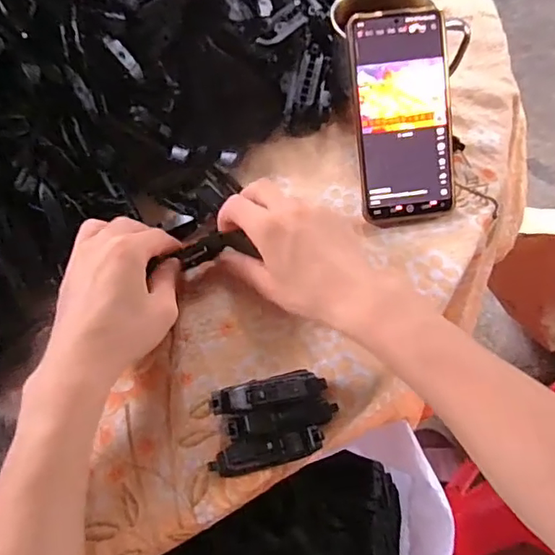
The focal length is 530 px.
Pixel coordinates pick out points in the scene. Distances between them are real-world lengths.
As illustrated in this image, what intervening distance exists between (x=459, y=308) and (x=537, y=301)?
17.86 inches

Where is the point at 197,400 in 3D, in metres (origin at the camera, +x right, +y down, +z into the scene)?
(-0.057, 0.088, 0.375)

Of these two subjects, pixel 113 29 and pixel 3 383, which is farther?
pixel 113 29

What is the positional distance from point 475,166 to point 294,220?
8.06 inches

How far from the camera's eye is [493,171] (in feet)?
1.553

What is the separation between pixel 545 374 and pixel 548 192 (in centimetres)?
52.1

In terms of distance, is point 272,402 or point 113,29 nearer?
point 272,402

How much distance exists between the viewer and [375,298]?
1.143ft

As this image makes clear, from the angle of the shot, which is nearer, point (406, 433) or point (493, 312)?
point (406, 433)

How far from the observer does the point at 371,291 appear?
0.350 m

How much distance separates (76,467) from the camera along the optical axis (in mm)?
309

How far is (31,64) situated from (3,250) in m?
0.150

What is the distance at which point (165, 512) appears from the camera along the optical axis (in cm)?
33.7

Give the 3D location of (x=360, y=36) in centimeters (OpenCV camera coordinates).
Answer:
(6.6, -19.1, 41.6)

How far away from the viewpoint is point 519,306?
947mm

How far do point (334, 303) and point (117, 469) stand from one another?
0.599 ft

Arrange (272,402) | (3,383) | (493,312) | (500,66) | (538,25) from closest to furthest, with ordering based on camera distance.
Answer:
1. (272,402)
2. (3,383)
3. (500,66)
4. (493,312)
5. (538,25)

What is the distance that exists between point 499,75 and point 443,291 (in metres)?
0.275

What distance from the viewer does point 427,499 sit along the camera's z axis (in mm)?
442

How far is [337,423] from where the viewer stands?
370 millimetres

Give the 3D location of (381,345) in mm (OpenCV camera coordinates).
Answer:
(68, 45, 343)

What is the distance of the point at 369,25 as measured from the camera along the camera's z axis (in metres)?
0.416

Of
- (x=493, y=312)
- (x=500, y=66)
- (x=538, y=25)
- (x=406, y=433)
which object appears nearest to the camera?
(x=406, y=433)
